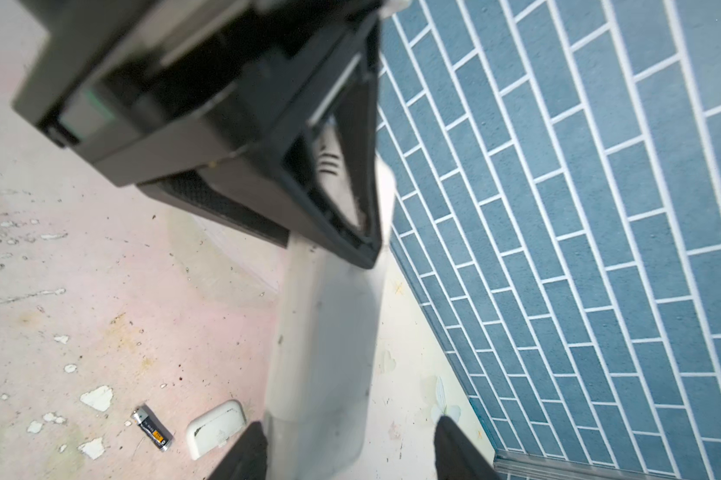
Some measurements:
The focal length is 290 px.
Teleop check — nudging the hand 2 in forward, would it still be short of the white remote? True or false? False
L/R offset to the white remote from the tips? 0.2 in to the left
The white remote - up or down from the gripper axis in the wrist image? Up
